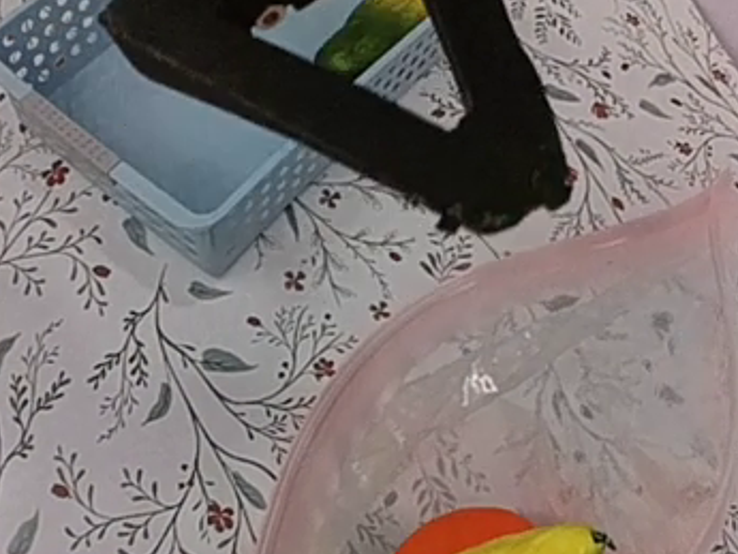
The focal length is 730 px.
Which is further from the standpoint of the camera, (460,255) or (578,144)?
(578,144)

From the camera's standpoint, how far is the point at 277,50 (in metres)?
0.11

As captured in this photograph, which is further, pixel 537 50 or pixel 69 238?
pixel 537 50

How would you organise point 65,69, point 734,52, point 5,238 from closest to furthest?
point 5,238
point 65,69
point 734,52

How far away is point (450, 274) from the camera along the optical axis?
0.45 metres

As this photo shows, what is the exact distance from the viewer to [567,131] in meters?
0.52

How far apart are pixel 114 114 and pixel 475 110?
1.391 ft

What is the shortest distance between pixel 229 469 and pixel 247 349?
0.230 feet

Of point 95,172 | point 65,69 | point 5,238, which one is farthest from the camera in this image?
point 65,69

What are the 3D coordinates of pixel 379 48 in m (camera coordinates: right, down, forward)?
(0.005, -0.148, 0.459)

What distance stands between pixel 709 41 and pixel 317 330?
454 millimetres

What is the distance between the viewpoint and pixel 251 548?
0.37 metres

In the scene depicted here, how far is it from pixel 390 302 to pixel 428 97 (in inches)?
6.47

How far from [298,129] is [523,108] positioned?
0.106ft

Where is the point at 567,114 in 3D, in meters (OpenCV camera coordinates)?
(0.147, -0.124, 0.526)

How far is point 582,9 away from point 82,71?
0.41 m

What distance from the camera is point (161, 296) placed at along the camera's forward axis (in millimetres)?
423

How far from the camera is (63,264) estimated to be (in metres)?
0.42

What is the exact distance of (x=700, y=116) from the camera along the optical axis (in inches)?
21.64

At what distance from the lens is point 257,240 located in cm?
44.7

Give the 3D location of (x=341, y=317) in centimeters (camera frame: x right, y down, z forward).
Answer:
(-1.6, 2.4, 43.1)

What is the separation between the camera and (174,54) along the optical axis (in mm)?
109

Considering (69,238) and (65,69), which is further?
(65,69)
